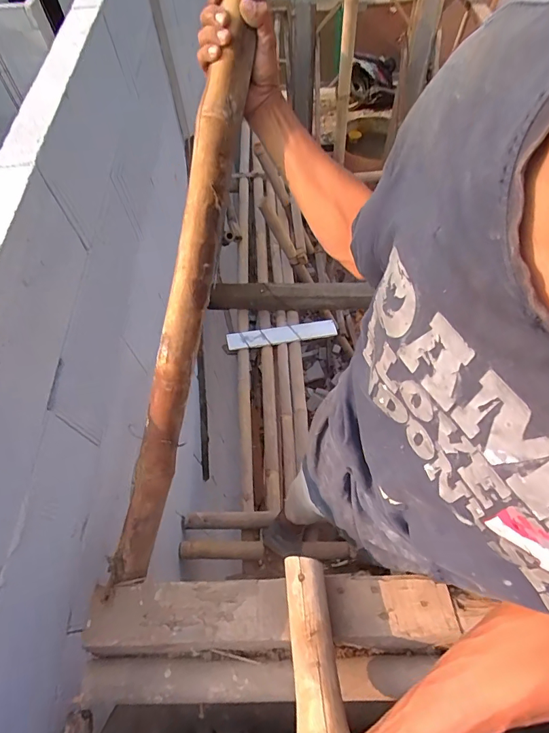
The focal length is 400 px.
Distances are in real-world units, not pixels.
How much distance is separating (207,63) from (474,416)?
521 mm

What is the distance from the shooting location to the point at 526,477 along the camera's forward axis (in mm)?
232

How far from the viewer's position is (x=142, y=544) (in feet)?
1.963

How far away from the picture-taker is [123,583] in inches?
23.39

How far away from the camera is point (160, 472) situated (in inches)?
22.66

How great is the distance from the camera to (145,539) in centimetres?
59.8

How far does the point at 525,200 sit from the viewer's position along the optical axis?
0.189m

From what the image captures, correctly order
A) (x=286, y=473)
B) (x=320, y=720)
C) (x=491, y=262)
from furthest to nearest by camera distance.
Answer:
(x=286, y=473) → (x=320, y=720) → (x=491, y=262)

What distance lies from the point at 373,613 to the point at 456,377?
0.434 m

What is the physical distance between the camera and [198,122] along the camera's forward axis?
0.495 meters

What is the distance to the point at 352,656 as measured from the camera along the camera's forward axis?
538 millimetres

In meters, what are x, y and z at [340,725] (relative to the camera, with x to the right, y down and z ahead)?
(0.068, 0.374, 0.417)

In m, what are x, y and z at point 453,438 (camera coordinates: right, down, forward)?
(0.125, 0.050, 0.280)

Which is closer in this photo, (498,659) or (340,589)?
(498,659)

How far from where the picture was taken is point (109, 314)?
46.78 inches

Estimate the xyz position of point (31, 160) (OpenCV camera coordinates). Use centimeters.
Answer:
(-40.4, -34.1, 66.4)

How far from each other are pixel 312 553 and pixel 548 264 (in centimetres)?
137.1

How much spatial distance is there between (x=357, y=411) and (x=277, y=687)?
390 millimetres

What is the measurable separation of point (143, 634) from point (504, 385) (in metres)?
0.565

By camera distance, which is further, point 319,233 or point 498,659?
point 319,233

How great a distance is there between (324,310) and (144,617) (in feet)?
5.394

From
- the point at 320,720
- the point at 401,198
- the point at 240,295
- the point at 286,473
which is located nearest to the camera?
the point at 401,198
